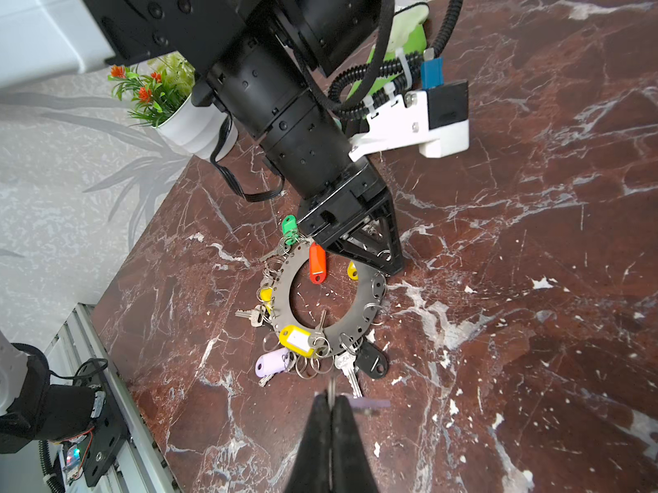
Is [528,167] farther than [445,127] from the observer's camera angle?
Yes

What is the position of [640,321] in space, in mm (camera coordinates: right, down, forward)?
(200, 45, 179)

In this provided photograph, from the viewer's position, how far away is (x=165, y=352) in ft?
1.317

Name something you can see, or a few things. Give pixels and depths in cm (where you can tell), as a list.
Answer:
- black tag (371, 360): 24.9 cm
- yellow tag (295, 340): 28.4 cm
- green tag (289, 225)
- keyring (280, 294)
- lilac tag (272, 362): 29.7 cm
- blurred lilac strip (371, 403): 23.7 cm

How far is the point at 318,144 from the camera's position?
19.8 cm

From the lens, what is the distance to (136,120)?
63.9 centimetres

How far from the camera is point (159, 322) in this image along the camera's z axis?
1.447 ft

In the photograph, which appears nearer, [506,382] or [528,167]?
[506,382]

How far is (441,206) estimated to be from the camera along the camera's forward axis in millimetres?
283

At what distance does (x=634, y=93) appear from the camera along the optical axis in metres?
0.239

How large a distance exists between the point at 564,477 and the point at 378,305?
0.157 meters

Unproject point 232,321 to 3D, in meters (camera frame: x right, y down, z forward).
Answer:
(-0.125, 0.092, 0.359)

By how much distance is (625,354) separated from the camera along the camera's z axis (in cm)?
17.6

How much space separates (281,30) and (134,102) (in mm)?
462

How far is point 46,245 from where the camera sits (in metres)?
0.572

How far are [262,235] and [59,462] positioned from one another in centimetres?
43.7

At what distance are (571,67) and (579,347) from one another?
25.7 centimetres

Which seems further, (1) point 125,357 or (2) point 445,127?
(1) point 125,357
